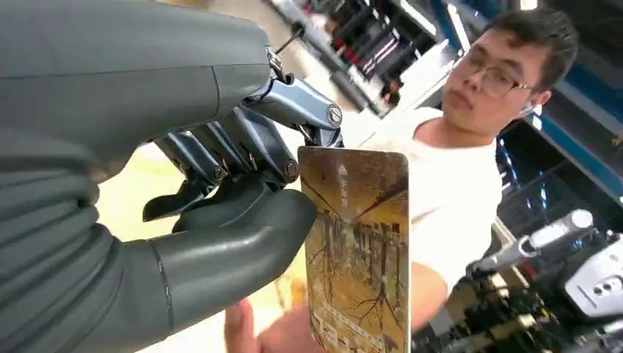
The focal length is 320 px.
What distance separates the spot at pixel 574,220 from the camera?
I'd estimate 59.4 in.
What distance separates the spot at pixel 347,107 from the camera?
I'd estimate 18.6 in.
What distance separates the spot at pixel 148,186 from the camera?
I'd estimate 17.0 in.
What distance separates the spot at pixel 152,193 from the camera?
I'd estimate 17.0 in.
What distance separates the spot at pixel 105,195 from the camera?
I'd estimate 14.9 in.
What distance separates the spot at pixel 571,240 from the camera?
I'd estimate 59.9 in.
